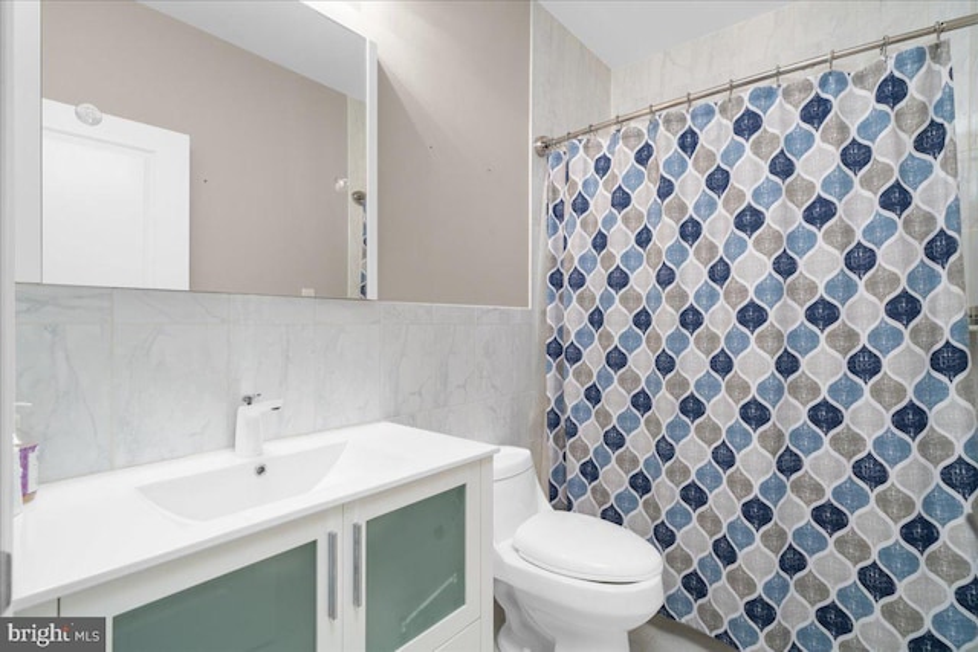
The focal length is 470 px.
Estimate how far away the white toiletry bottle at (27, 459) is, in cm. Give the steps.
Opposite edges: (22, 401), (29, 503)
True size ≈ 16.0 cm
Apparent size = √((29 − 22)² + (503 − 401)²) = 102 px
Distance from the camera = focal length × true size ÷ apparent size = 470 × 16.0 ÷ 102 = 73.7 cm
